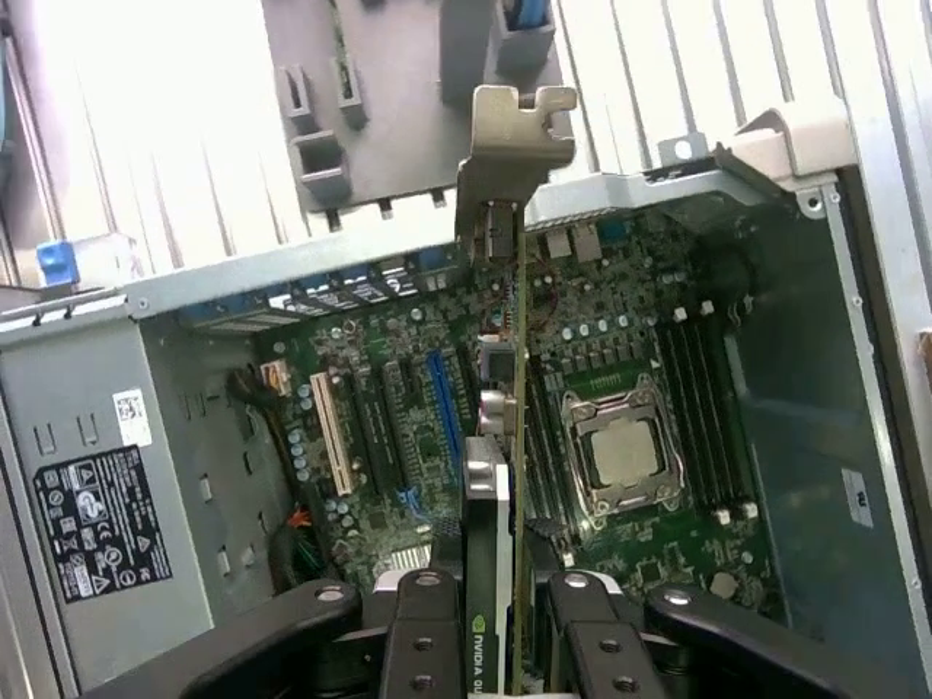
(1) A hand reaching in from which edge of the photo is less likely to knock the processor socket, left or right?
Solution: Left.
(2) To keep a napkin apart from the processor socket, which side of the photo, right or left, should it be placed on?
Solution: Left.
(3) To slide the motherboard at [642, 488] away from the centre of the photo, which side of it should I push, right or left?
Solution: Left.
